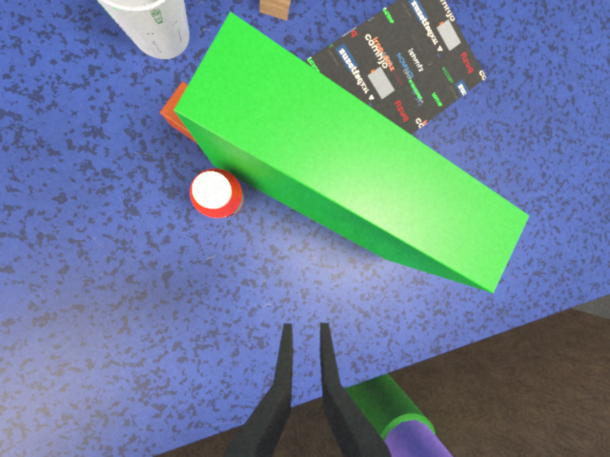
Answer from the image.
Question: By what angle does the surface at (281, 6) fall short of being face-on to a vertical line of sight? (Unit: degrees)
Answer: About 90°.

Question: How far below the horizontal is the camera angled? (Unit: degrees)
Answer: About 78°.

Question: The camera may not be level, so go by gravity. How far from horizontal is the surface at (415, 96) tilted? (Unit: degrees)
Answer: About 0°.

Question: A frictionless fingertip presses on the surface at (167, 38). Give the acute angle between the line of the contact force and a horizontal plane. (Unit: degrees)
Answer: About 6°.

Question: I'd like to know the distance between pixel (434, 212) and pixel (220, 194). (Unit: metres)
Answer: About 0.166 m.

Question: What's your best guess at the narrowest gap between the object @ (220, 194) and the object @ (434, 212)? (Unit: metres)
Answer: About 0.005 m.

